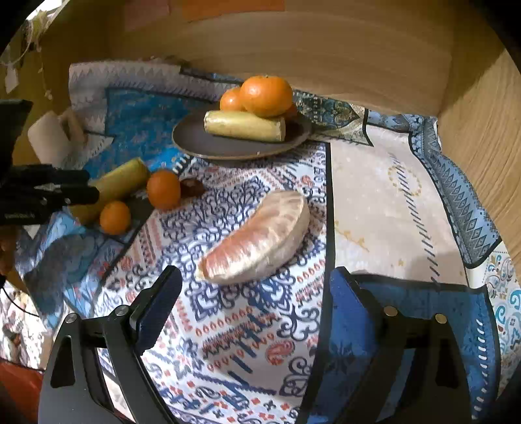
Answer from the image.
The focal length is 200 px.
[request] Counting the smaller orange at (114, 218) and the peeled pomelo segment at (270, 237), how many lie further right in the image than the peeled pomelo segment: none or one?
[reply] none
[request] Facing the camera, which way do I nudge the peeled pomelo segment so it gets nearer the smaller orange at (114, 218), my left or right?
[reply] right
